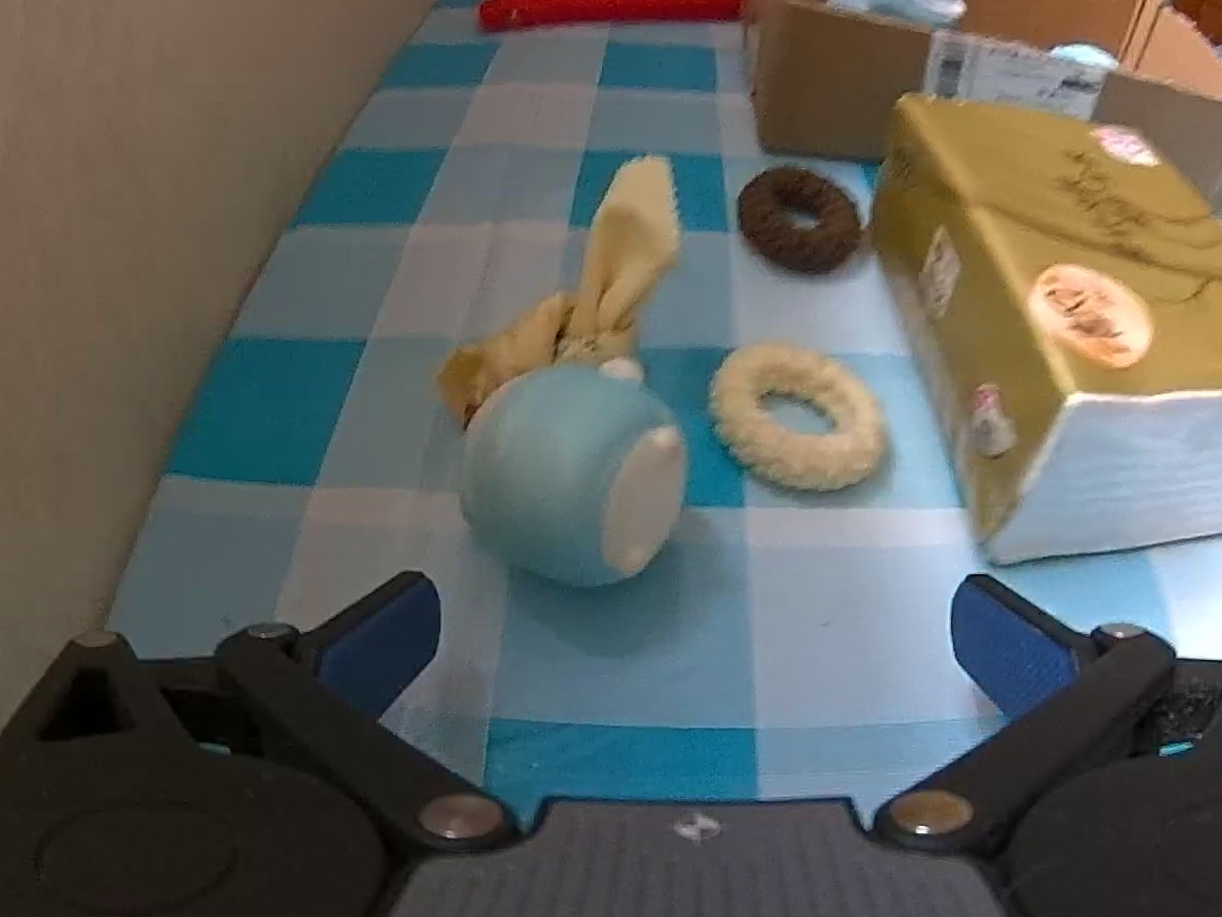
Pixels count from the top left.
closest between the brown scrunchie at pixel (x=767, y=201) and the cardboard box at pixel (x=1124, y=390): cardboard box
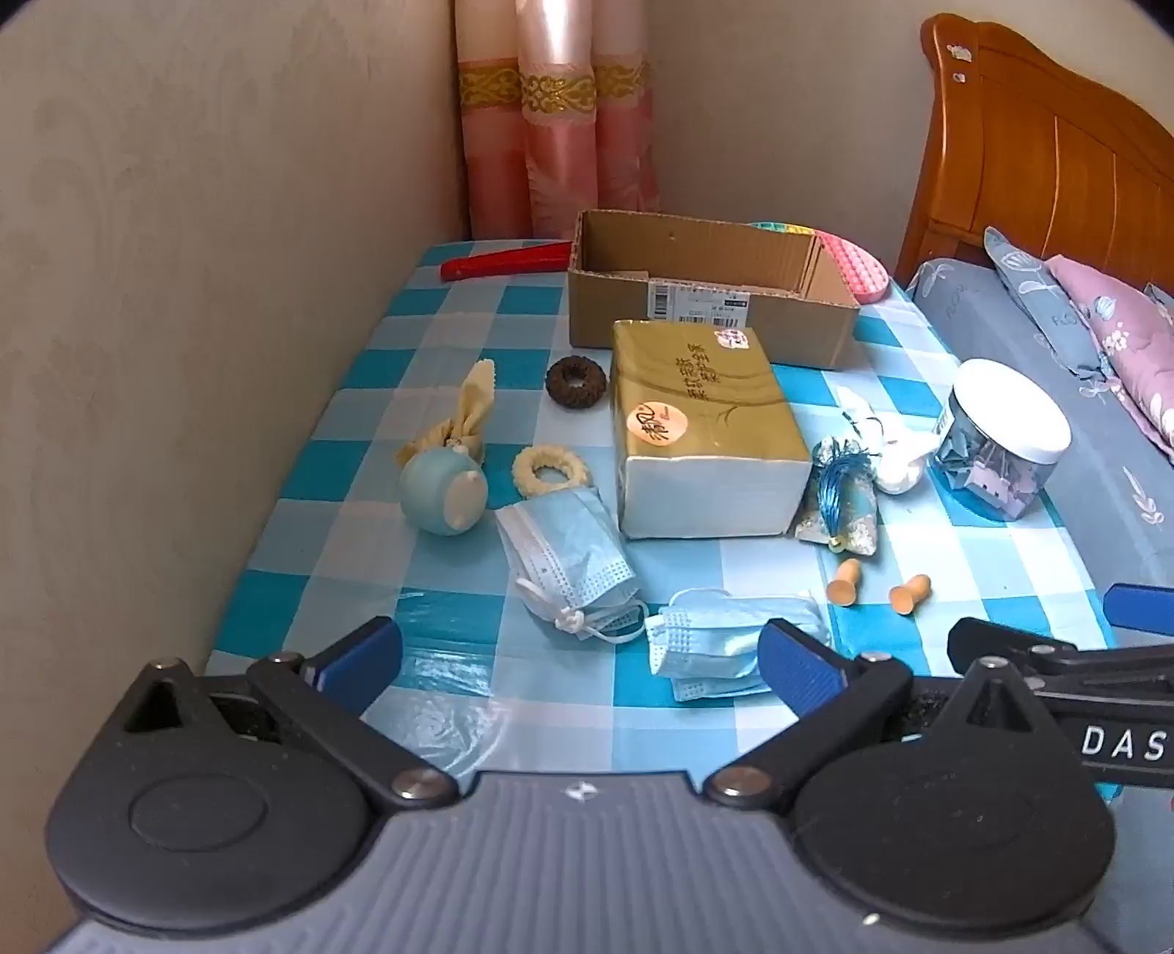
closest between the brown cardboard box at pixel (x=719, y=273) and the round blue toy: round blue toy
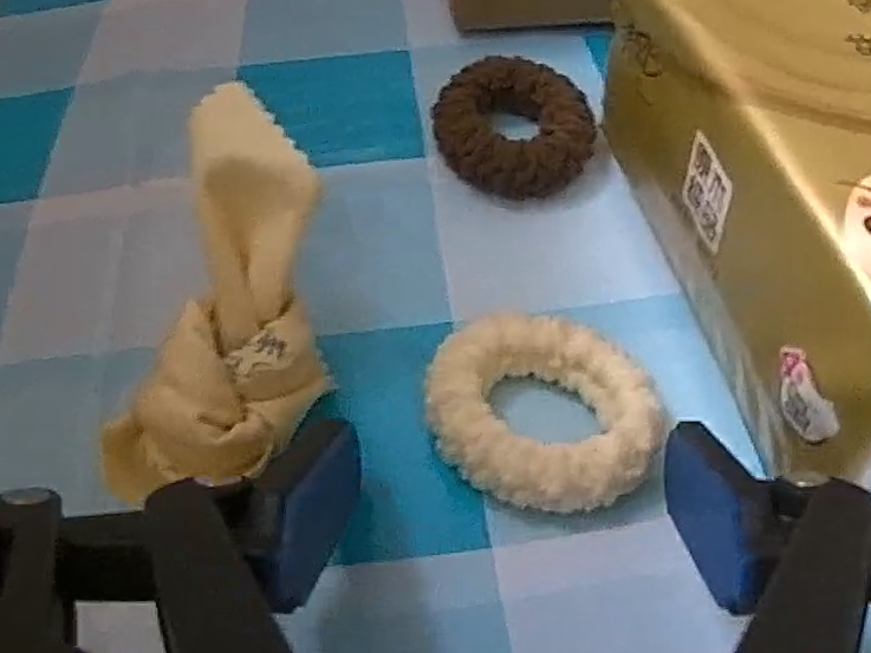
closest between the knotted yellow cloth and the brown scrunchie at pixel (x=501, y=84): knotted yellow cloth
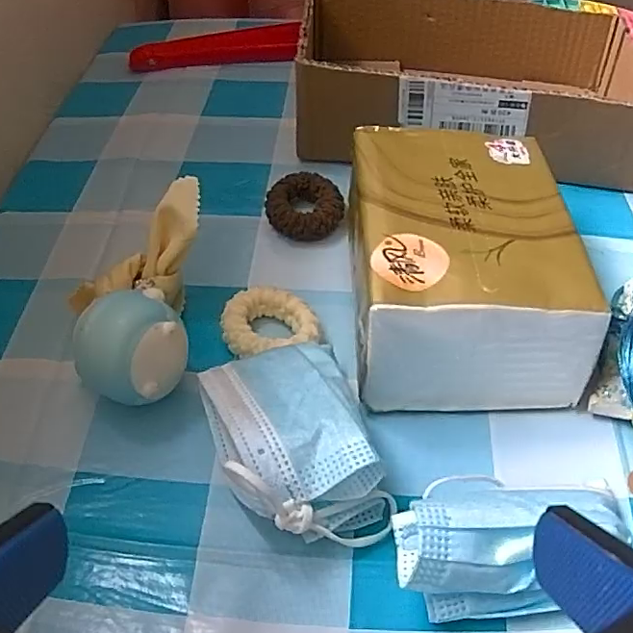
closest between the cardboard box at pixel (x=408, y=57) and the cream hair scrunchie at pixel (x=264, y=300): cream hair scrunchie
